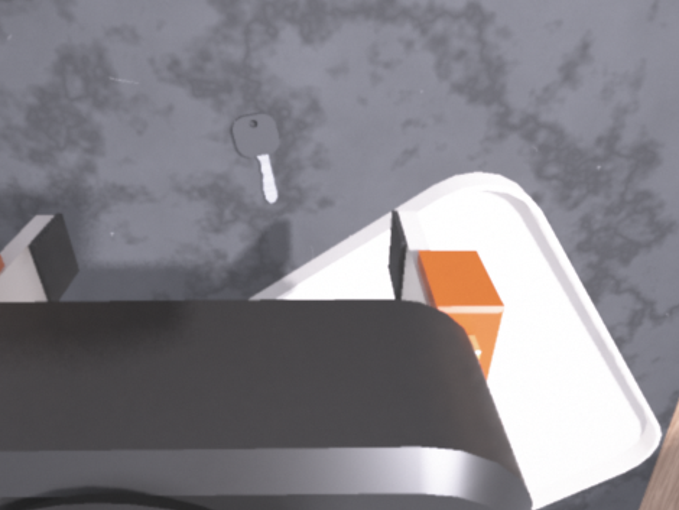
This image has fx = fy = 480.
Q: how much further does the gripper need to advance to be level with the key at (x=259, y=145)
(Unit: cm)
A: Roughly 8.0 cm ahead of the tips.
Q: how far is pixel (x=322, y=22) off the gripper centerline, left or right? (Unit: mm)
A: Best guess: 33 mm right.
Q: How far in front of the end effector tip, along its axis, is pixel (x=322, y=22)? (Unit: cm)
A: Around 8.5 cm to go.
